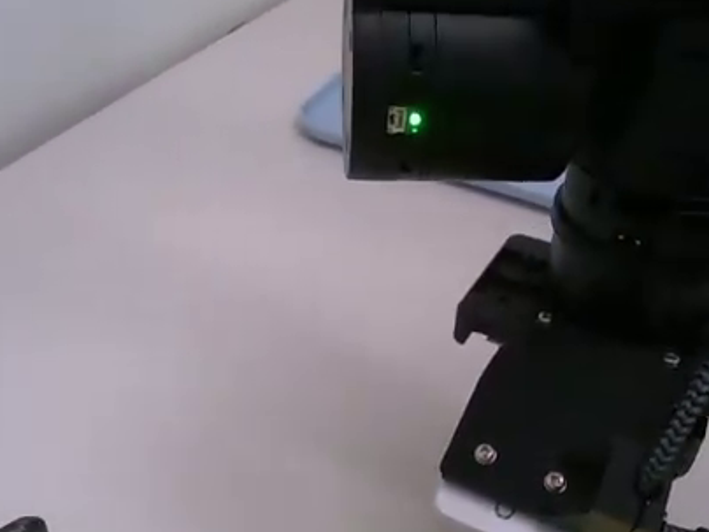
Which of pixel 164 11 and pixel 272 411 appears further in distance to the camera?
pixel 164 11

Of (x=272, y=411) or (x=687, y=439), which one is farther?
(x=272, y=411)

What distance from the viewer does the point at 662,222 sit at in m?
0.19

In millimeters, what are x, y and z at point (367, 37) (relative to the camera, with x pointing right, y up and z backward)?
(3, 52, -159)

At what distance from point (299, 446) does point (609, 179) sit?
0.20 meters

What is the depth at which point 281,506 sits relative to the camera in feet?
0.96

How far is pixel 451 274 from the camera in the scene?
44.4 cm

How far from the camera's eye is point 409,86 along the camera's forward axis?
0.16 m

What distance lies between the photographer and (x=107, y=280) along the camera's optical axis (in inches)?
15.71

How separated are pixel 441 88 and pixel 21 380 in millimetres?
267

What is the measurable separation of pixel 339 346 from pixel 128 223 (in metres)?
0.17

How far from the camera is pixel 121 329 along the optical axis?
0.37m

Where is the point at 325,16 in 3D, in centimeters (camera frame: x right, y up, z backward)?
(-3.2, 28.3, -80.0)

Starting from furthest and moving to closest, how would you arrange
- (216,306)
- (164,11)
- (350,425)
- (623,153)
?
(164,11), (216,306), (350,425), (623,153)

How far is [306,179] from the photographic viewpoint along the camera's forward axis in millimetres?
513

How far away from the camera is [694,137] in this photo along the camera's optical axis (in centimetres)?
17.5

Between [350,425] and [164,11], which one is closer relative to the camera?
[350,425]

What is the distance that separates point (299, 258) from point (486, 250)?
13.0 cm

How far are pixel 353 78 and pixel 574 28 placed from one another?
0.05 metres

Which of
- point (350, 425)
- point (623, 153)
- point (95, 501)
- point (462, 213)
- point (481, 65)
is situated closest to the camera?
point (481, 65)

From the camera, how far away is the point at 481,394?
0.20 metres

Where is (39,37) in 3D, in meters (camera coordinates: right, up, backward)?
(-0.226, 0.163, -0.510)

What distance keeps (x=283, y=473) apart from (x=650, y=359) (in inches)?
6.81
